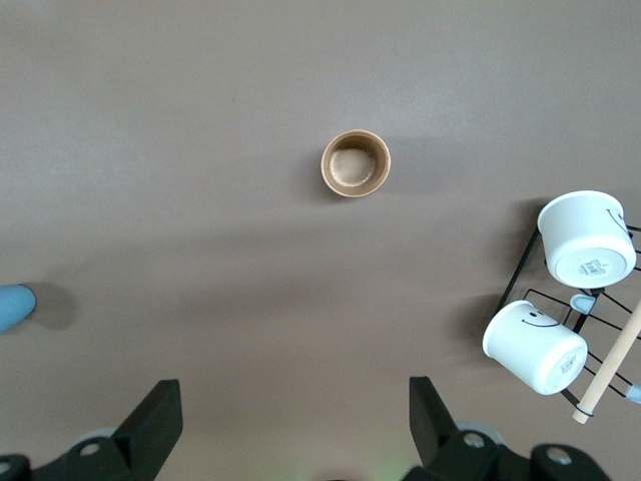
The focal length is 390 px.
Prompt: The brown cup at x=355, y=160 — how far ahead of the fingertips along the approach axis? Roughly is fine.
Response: 16 in

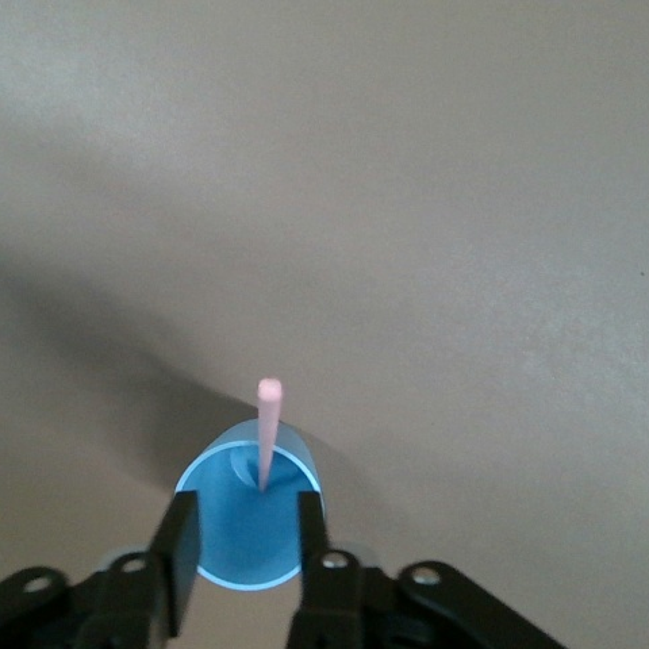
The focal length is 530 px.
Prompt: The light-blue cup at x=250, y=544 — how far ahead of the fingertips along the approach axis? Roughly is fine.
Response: 5 in

